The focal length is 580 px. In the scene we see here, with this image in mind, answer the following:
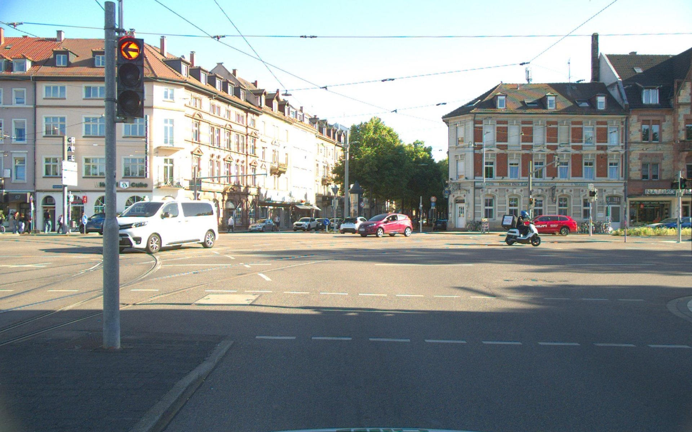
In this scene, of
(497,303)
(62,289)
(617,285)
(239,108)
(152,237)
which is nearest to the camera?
(497,303)

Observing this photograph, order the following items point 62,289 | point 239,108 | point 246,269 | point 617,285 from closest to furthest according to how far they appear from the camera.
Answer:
point 62,289
point 617,285
point 246,269
point 239,108

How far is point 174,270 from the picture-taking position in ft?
47.3

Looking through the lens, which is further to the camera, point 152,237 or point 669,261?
point 152,237

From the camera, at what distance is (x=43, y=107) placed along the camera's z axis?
187ft

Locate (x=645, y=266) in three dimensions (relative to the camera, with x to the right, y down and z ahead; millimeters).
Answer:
(8530, 1503, 16892)

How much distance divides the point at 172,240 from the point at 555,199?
4507 centimetres

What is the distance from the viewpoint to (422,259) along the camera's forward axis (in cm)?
1862

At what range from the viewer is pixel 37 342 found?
6475 mm

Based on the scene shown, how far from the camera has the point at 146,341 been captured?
6.59 meters

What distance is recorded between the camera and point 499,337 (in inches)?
292

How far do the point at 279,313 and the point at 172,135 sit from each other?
53.5 meters

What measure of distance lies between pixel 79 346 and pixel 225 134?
6353cm

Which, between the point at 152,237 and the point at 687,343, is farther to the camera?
the point at 152,237

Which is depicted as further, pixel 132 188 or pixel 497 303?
pixel 132 188

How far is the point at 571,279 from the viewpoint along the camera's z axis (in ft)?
45.1

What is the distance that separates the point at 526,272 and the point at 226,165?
5719 centimetres

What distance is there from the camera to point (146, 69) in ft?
20.2

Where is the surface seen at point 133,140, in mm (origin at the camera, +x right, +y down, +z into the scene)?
(-21450, -6722, 57111)

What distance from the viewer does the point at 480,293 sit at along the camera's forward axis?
11.1 m

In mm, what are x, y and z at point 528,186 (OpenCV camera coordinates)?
(17568, -2484, 57949)

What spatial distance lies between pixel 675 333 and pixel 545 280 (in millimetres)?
5955

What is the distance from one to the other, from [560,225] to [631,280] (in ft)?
97.9
